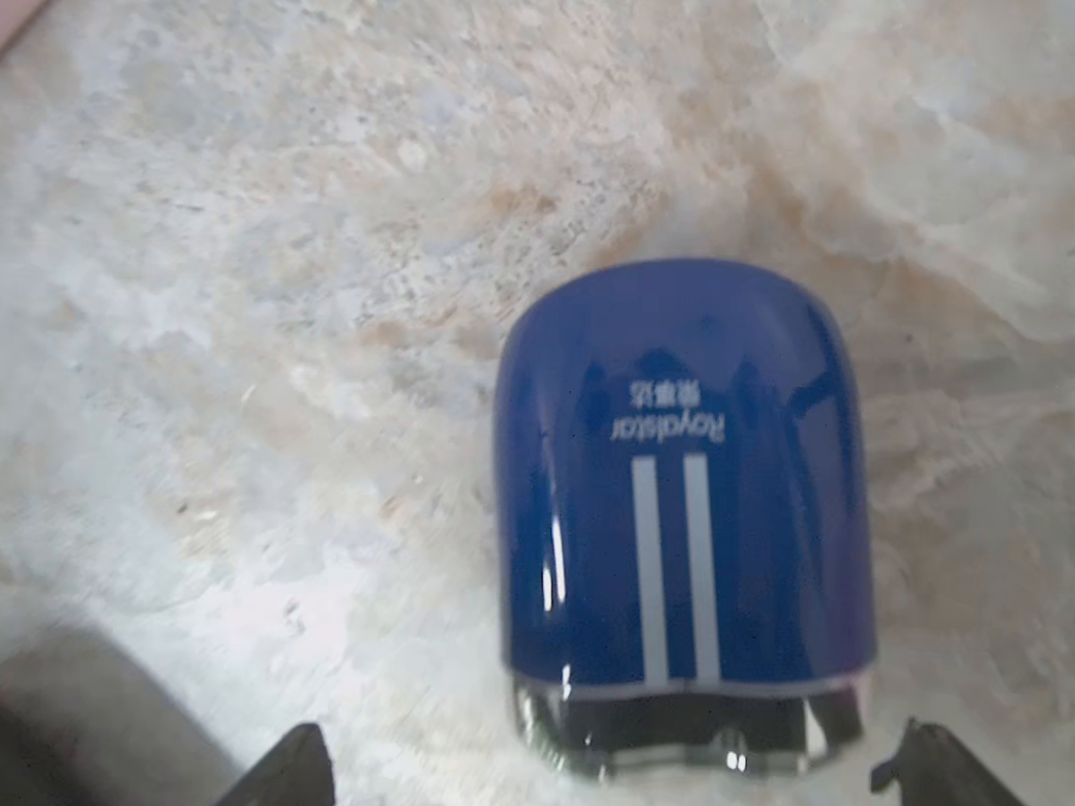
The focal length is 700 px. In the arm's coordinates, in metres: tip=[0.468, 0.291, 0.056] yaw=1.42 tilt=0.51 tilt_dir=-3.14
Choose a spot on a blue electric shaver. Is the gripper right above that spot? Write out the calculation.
Blue electric shaver: at (682, 496)
Going straight down, the gripper lands at: (615, 756)
Offset right in the image ~ 0.009 m
Offset up in the image ~ 0.034 m
Image right, in the arm's axes = (cos(yaw), sin(yaw)) = (cos(1.42), sin(1.42)) = (0.150, 0.989)
Image up, in the arm's axes = (-sin(yaw), cos(yaw)) = (-0.989, 0.150)
Move = offset right * image right + offset up * image up = 0.009 * (0.150, 0.989) + 0.034 * (-0.989, 0.150) = (-0.032, 0.014) m
New position = tip + move = (0.468, 0.291) + (-0.032, 0.014) = (0.436, 0.305) m
Length of the move = sqrt((-0.032)**2 + 0.014**2) = 0.035 m
Lined up (within 0.02 m)? 0.035 >= 0.02, so no
